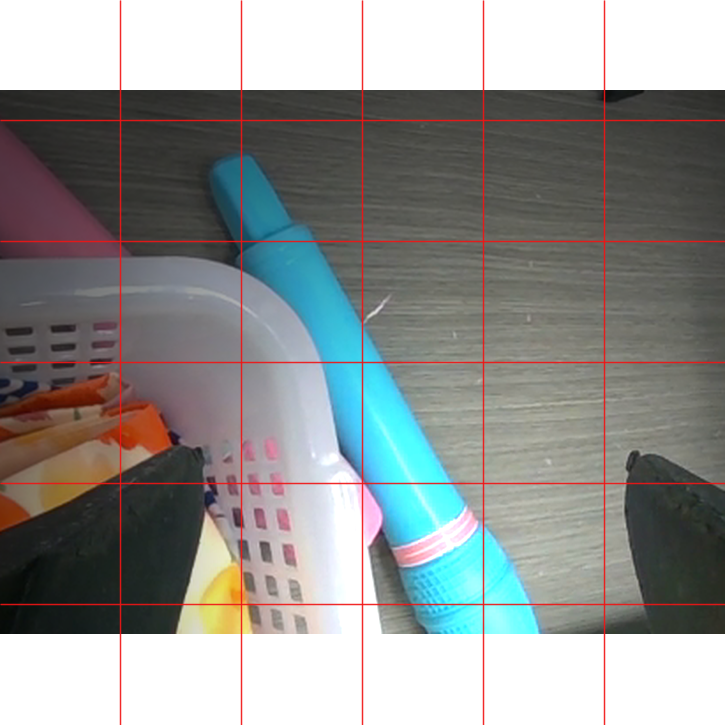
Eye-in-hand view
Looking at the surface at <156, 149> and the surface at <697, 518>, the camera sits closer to the surface at <697, 518>.
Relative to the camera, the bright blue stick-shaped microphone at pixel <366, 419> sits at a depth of thirty centimetres.
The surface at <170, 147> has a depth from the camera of thirty-one centimetres.
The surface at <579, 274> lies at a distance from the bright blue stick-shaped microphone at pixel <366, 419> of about sixteen centimetres.
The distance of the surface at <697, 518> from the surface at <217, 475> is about seventeen centimetres.
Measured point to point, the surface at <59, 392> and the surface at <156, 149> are twelve centimetres apart.
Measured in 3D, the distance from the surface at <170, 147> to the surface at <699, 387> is thirty centimetres.
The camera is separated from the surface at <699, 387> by forty-one centimetres.
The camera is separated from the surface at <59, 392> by twenty-four centimetres.
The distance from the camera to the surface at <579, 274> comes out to thirty-eight centimetres.
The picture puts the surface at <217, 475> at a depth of twenty-five centimetres.
